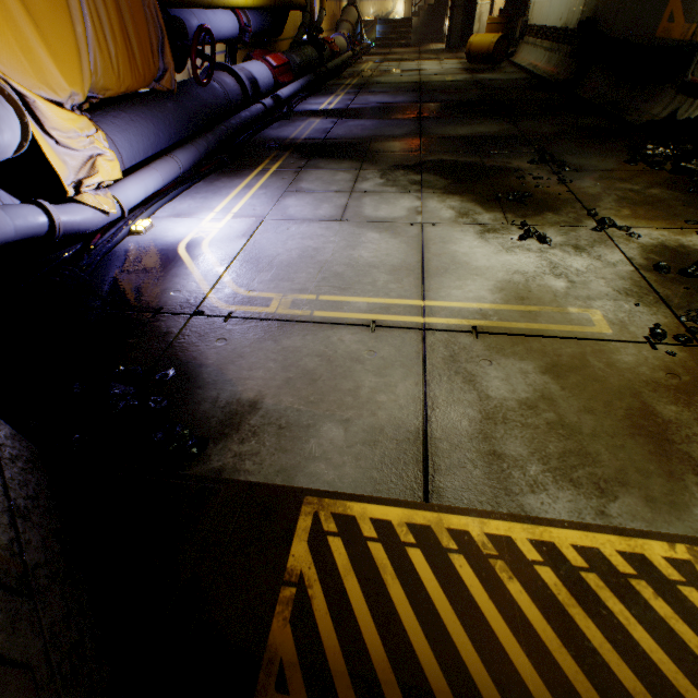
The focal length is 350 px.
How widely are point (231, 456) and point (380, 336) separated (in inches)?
41.0

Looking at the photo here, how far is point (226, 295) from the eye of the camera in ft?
8.07

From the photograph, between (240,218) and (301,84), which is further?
(301,84)

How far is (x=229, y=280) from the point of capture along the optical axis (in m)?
2.59

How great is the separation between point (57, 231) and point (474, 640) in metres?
3.54

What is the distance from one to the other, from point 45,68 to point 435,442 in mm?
4159

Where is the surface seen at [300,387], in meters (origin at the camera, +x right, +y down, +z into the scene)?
(-0.25, 0.20, 1.82)

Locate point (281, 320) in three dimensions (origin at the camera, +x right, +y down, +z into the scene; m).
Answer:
(-0.43, -0.19, 2.23)

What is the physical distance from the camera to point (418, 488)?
141cm

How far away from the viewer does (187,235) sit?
3189 mm

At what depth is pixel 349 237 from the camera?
3.03 meters

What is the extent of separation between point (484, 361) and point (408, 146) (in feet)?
14.1

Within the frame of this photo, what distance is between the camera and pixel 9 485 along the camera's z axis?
3.63 feet

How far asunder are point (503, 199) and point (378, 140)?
2.72m

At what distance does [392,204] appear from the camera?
11.5 ft

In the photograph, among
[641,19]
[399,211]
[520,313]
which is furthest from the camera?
[641,19]

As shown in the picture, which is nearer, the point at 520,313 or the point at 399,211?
the point at 520,313

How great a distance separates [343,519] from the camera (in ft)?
4.27

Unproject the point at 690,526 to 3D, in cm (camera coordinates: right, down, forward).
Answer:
(124, 64, 127)

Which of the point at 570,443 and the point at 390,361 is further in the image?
the point at 390,361

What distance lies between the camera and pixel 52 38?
2928 millimetres

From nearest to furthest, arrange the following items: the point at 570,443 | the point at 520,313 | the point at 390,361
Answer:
the point at 570,443, the point at 390,361, the point at 520,313

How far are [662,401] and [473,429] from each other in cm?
93
